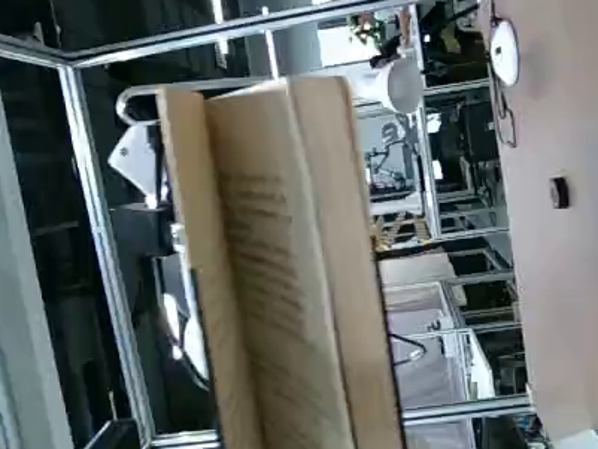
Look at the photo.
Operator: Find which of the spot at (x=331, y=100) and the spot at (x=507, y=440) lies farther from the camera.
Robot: the spot at (x=331, y=100)
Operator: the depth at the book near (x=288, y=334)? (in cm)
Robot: 18.6 centimeters
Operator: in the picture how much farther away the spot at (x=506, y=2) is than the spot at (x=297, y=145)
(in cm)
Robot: 103.8 centimeters
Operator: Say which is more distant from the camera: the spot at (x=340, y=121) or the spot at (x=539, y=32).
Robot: the spot at (x=539, y=32)
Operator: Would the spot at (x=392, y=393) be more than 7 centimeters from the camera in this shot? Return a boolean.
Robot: true
